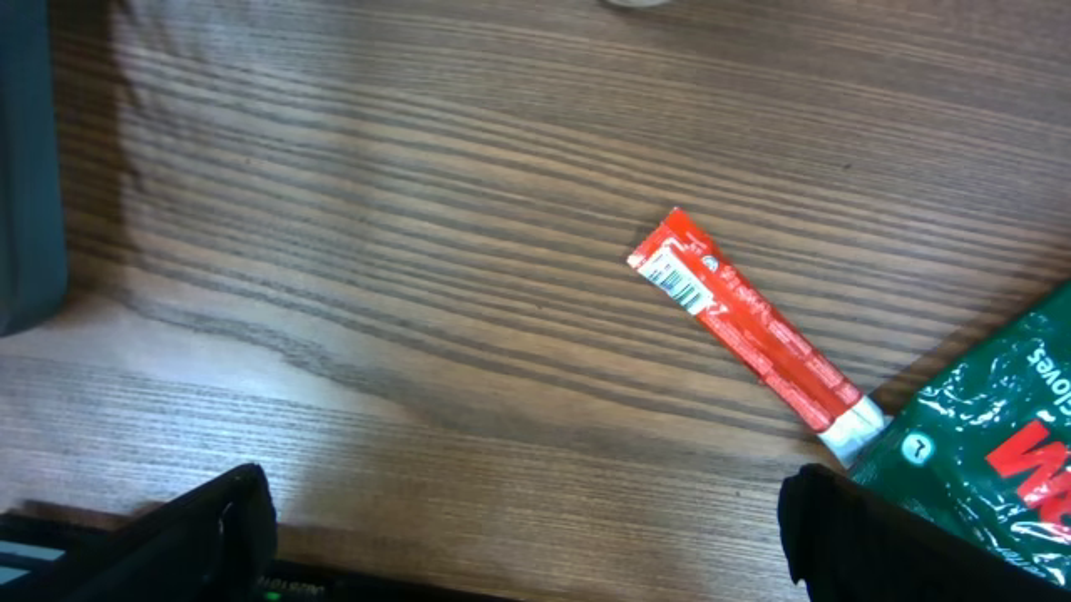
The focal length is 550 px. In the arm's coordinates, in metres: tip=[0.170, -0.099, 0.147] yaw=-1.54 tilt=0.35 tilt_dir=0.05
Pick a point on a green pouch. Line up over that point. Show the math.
Green pouch: pixel (964, 462)
Spot straight below the gripper: (536, 339)
Offset right in the picture ≈ 0.198 m
Offset up in the picture ≈ -0.054 m
Picture right, in the arm's axes = (cos(yaw), sin(yaw)) = (cos(-1.54), sin(-1.54)) = (0.031, -1.000)
Picture up, in the arm's axes = (-sin(yaw), cos(yaw)) = (1.000, 0.031)
Move = offset right * picture right + offset up * picture up = 0.198 * (0.031, -1.000) + (-0.054) * (1.000, 0.031) = (-0.048, -0.200) m
Goal = tip + move = (0.170, -0.099) + (-0.048, -0.200) = (0.122, -0.299) m
Distance to move = sqrt((-0.048)^2 + (-0.200)^2) = 0.206 m
Lined up before moving (within 0.02 m)? 0.206 >= 0.02, so no
